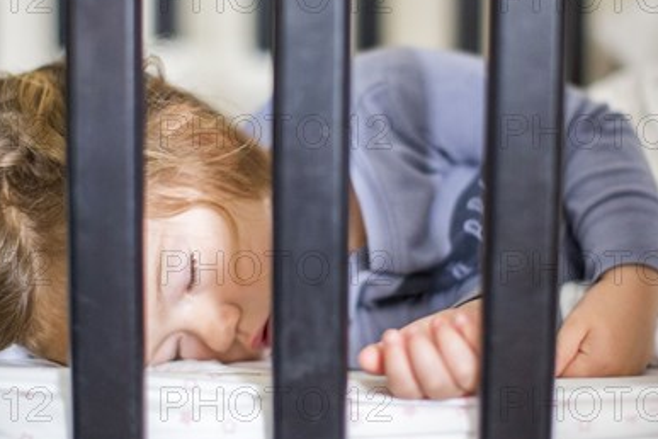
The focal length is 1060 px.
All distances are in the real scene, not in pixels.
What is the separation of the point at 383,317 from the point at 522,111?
0.52m

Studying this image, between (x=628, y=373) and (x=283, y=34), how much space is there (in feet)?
1.33

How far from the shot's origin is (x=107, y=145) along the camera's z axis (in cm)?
59

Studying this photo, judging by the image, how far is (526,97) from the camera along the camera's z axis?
1.85 ft

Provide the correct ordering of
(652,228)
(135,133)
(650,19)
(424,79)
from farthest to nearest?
1. (650,19)
2. (424,79)
3. (652,228)
4. (135,133)

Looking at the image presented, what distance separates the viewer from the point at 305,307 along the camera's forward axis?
0.59 m

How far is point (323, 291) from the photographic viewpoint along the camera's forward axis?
59 cm

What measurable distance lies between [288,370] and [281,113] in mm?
144

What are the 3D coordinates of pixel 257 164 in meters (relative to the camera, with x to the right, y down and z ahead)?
(-0.07, -0.05, 1.00)

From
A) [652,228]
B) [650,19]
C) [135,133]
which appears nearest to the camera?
[135,133]

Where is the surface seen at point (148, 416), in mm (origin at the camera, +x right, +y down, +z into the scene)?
(-117, 127, 689)

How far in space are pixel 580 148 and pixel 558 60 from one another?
1.42 feet

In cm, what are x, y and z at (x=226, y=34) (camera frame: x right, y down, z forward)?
(-19, -34, 193)

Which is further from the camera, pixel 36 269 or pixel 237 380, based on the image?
pixel 36 269

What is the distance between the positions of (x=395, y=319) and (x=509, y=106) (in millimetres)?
516

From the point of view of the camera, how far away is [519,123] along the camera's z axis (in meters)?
0.56

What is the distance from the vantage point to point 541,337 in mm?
590

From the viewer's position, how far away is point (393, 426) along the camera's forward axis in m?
0.67

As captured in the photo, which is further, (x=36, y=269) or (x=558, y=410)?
(x=36, y=269)

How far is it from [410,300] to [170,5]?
0.95m

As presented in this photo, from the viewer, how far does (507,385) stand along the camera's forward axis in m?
0.59

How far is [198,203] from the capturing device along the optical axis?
2.92 ft

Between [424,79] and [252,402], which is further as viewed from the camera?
[424,79]
